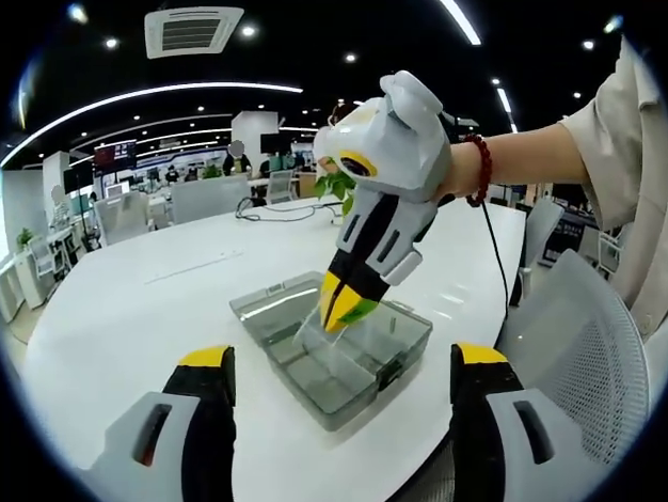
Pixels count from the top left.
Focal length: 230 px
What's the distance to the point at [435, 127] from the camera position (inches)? 4.5 in
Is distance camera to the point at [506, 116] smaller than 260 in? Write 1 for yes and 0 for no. 1
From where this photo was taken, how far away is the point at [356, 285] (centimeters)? 16.9 cm
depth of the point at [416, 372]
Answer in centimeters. 22.2 cm
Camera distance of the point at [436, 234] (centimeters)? 70.0 cm
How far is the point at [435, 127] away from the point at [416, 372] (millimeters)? 246 mm
